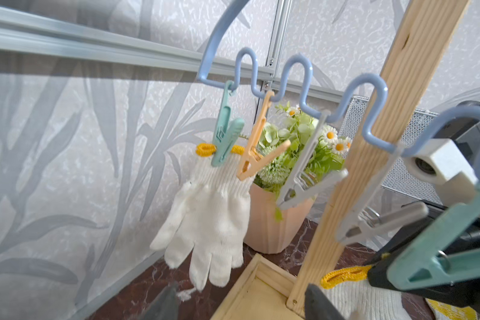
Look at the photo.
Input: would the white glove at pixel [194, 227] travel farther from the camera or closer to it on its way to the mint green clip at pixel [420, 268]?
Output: Closer.
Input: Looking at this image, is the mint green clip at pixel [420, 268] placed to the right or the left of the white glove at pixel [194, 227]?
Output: Right.
